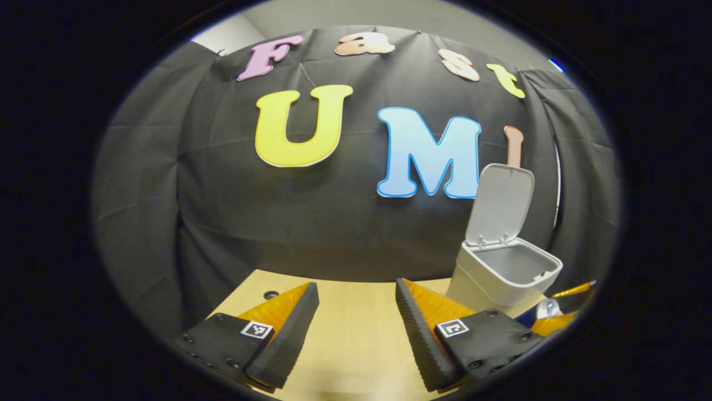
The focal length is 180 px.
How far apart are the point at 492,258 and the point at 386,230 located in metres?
0.346

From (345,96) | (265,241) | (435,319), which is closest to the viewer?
(435,319)

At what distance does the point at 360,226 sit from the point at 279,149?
38.9cm

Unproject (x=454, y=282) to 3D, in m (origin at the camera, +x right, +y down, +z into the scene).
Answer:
(0.235, 0.208, 0.342)

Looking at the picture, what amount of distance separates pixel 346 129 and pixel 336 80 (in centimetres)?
22.7

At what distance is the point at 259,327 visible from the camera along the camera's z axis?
0.060 metres

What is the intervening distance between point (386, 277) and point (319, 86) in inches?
32.12

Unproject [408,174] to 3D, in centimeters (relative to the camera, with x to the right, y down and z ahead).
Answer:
(15.8, -10.5, 51.0)

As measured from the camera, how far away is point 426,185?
0.515 metres

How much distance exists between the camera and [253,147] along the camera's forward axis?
51.1cm

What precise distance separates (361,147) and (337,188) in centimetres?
16.2

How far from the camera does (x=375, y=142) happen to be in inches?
20.07

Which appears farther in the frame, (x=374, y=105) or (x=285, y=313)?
(x=374, y=105)

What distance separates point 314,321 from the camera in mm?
414

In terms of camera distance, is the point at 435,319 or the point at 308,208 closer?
the point at 435,319

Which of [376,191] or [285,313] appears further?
[376,191]

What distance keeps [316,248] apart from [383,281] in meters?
0.295

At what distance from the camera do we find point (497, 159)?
493 millimetres

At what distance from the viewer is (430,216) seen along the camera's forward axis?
21.24 inches

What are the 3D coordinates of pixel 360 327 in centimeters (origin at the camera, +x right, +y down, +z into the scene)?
(1.2, 39.9, 39.9)

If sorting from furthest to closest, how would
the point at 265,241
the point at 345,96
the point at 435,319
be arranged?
1. the point at 265,241
2. the point at 345,96
3. the point at 435,319

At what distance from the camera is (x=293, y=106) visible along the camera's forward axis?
1.598ft

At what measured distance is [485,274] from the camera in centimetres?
22.9
